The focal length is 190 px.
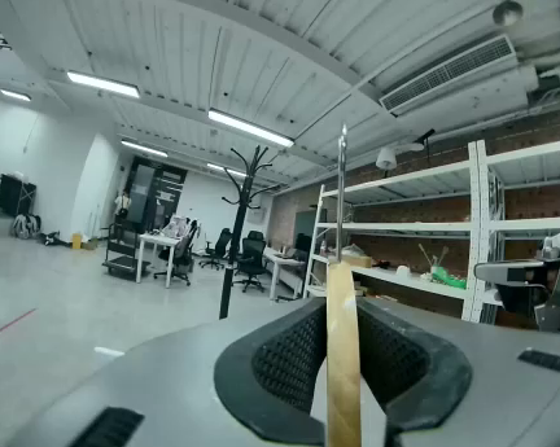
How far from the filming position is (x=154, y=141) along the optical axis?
452.4 centimetres

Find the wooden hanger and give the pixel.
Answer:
[342, 375]

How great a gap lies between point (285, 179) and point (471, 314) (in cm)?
525.9

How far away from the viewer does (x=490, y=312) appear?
2.730 ft

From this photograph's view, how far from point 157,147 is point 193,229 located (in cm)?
269.4

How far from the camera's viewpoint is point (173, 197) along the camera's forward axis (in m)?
6.078

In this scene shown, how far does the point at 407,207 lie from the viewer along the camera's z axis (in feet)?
6.346

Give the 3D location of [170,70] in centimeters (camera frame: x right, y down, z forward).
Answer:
(-153.6, -189.2, 206.8)

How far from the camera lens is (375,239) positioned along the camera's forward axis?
2347mm

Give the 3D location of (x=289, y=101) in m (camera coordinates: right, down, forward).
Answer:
(0.064, -1.576, 2.288)

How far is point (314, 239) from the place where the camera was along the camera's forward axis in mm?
2594

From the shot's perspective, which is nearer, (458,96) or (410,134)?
(458,96)

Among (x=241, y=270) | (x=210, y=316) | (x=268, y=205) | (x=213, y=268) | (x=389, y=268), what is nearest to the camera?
(x=389, y=268)

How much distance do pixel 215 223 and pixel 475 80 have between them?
6.616 meters

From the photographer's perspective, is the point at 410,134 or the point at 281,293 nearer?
the point at 410,134

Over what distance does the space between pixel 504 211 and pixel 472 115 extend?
958mm

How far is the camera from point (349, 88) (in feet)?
5.042

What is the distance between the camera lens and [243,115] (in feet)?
9.556
